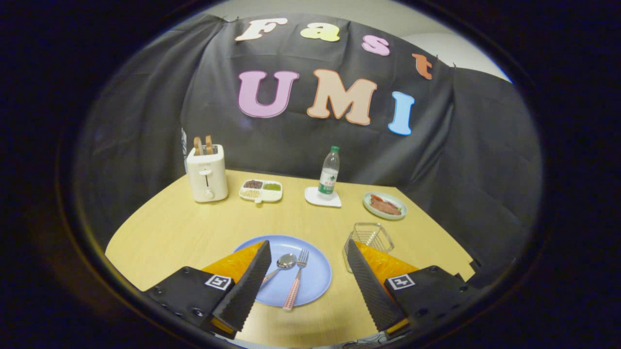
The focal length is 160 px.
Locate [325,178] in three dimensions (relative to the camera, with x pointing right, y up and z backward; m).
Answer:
(0.044, 0.010, -0.578)

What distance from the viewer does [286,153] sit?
2.562 ft

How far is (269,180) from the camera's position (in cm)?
65.1

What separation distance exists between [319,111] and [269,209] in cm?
56.0

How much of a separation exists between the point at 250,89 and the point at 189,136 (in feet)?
1.526

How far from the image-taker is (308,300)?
200 millimetres

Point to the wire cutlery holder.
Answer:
[371, 237]

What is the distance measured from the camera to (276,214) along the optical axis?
46.7 cm

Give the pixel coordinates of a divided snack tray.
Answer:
(260, 190)

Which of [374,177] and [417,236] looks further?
[374,177]

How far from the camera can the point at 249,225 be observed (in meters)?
0.396

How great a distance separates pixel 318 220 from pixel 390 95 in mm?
817

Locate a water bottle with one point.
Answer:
(329, 174)

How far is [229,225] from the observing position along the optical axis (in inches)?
14.88

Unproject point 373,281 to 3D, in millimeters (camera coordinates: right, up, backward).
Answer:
(36, -69, -72)

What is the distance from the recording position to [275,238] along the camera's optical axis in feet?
1.099

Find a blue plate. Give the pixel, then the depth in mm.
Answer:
(315, 280), 250 mm

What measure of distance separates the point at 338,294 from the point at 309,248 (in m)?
0.138

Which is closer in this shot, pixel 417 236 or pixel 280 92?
pixel 417 236

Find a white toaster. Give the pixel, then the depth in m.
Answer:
(207,177), 0.403 m

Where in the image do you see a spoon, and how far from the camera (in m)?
(283, 264), 0.280 m

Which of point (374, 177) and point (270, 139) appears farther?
point (374, 177)

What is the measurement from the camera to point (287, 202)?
54.4 centimetres
